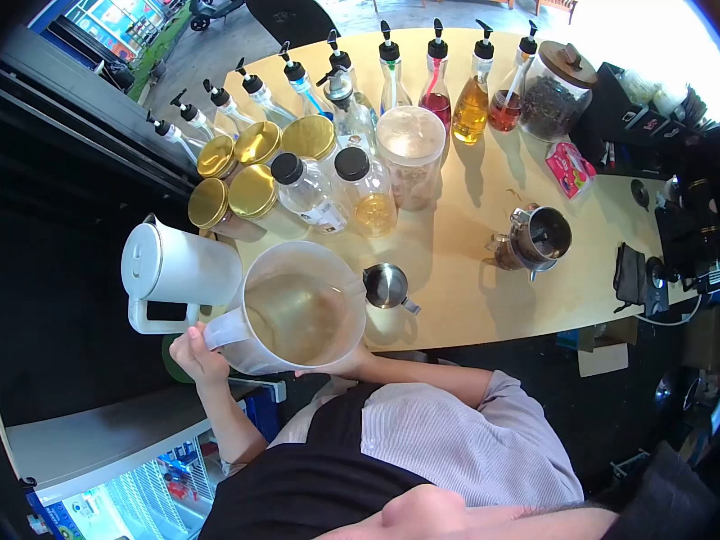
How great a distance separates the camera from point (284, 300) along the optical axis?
0.455m

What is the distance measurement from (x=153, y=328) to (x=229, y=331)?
0.241 metres

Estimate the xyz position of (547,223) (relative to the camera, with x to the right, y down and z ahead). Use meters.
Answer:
(0.286, -0.073, 0.349)

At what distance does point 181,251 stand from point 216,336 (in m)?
0.231

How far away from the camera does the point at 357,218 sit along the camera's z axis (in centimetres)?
51.8

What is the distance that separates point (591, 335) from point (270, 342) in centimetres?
135.9

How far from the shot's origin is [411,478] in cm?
18.2

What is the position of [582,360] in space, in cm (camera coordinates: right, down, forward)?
(109.5, 43.3, 97.8)

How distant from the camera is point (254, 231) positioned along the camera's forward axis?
1.750ft

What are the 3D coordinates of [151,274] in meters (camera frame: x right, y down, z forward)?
(-0.322, 0.004, 0.339)

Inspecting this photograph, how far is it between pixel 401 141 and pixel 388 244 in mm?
231

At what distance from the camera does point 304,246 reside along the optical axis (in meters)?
0.344

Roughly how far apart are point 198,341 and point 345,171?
0.258 meters

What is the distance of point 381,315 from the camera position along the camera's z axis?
1.671 ft

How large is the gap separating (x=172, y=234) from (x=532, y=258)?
56.4 centimetres

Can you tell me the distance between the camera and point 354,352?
0.416 metres

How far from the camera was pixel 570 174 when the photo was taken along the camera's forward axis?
42.2 centimetres

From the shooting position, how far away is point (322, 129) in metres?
0.385
